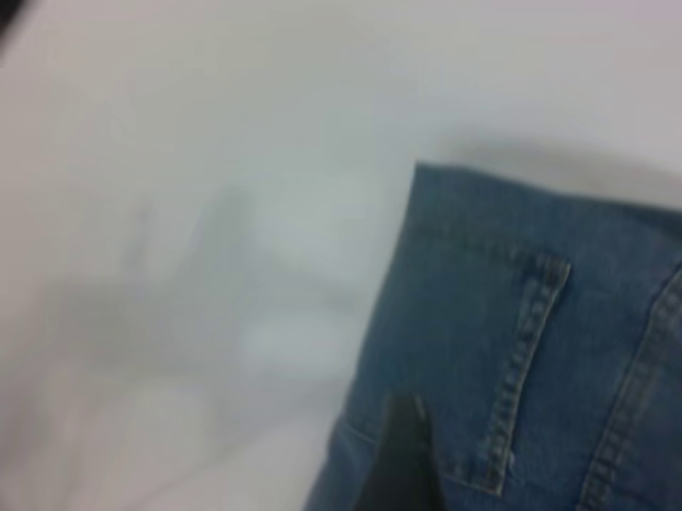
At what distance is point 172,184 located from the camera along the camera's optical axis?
19.87 inches

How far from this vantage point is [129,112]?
55.3 centimetres

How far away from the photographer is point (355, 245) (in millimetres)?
413

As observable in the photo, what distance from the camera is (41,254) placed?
56.2 cm

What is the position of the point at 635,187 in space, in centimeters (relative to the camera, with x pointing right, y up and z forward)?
(15.8, 3.9, 34.5)

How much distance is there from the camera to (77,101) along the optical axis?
59.1 centimetres

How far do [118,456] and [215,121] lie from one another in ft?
0.842

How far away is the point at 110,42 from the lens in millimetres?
587

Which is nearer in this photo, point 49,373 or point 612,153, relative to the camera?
point 612,153

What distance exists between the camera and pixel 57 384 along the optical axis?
0.513m

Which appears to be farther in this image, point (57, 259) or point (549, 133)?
point (57, 259)

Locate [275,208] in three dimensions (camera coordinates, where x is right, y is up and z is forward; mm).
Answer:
(-42, 37, 451)

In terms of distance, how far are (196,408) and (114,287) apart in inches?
5.11

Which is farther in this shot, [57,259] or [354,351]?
[57,259]

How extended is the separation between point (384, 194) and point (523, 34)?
0.128 metres

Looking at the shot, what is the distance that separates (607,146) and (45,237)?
1.481 feet

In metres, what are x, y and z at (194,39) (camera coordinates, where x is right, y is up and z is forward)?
(-0.116, 0.183, 0.537)

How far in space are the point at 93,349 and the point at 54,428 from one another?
6.7 cm

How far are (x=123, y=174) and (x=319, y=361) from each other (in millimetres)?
250

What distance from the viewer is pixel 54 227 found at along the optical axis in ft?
1.841

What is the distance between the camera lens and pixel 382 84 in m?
0.439
